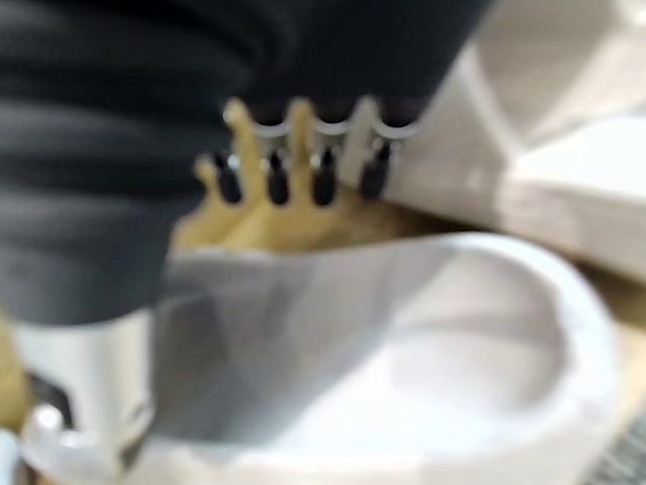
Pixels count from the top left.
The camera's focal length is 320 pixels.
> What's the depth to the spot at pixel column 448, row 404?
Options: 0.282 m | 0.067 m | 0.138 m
0.138 m
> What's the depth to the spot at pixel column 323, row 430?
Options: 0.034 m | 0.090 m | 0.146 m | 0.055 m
0.146 m
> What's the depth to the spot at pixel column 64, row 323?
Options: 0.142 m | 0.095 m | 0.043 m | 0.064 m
0.064 m
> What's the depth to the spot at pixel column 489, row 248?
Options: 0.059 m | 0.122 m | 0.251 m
0.122 m
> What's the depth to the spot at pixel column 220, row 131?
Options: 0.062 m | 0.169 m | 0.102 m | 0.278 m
0.062 m
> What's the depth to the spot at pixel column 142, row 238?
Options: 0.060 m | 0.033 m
0.060 m
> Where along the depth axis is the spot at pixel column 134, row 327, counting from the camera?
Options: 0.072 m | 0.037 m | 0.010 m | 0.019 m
0.072 m
